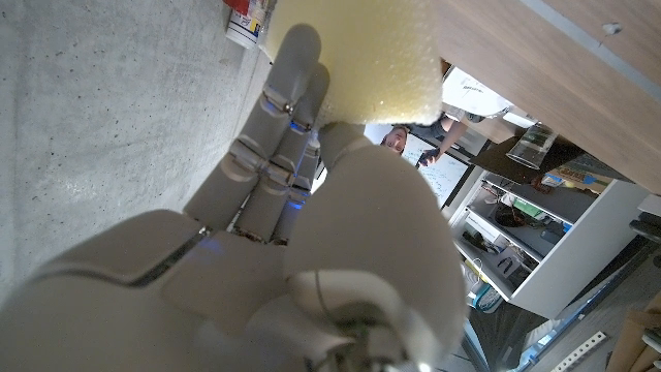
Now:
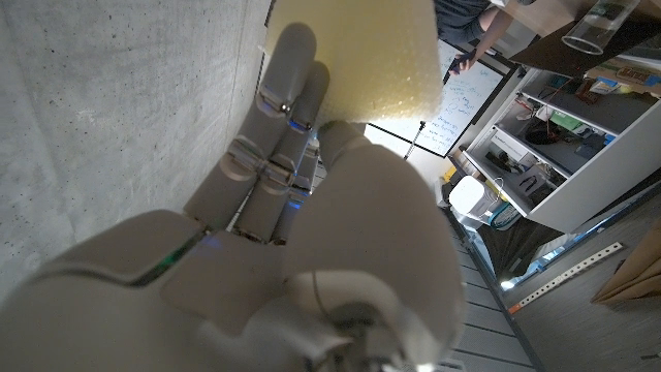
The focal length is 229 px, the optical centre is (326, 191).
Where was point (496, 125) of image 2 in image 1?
[468, 207]
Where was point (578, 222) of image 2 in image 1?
[559, 308]
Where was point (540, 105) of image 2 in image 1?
[503, 192]
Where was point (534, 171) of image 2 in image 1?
[508, 252]
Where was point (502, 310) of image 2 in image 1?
out of view
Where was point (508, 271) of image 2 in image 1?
[501, 361]
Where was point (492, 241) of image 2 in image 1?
[480, 325]
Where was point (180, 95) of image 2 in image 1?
[169, 177]
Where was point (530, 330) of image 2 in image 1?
out of view
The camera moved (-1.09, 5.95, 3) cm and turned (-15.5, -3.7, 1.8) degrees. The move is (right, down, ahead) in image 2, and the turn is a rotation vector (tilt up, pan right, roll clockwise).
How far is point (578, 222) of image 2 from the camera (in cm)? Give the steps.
Match in image 1: (559, 308)
Lens distortion: small, but non-square pixels can throw off triangulation
Depth by eye ≈ 167.3 cm
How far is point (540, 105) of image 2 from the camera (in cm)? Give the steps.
Match in image 1: (503, 192)
Lens distortion: small, but non-square pixels can throw off triangulation
Depth by eye ≈ 191.1 cm
